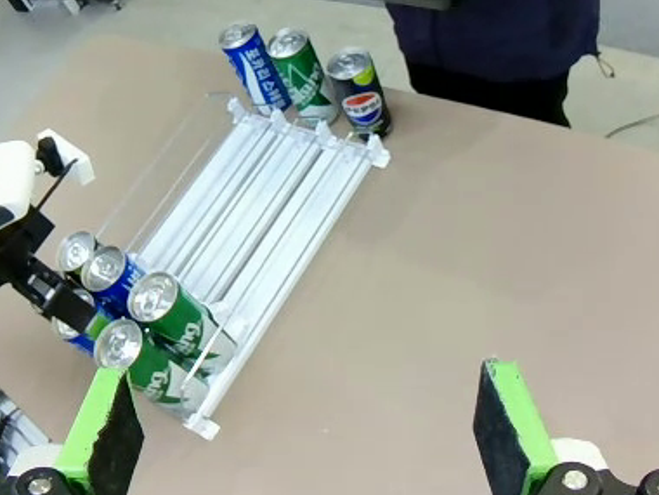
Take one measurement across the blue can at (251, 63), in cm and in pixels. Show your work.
Real span ≈ 12.5 cm
Edge pixels: (232, 25), (274, 109)
Span in the image = sqrt((274 - 232)^2 + (109 - 25)^2) = 94 px
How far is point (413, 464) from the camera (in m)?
0.526
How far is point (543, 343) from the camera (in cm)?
55.3
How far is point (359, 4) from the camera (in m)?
2.312
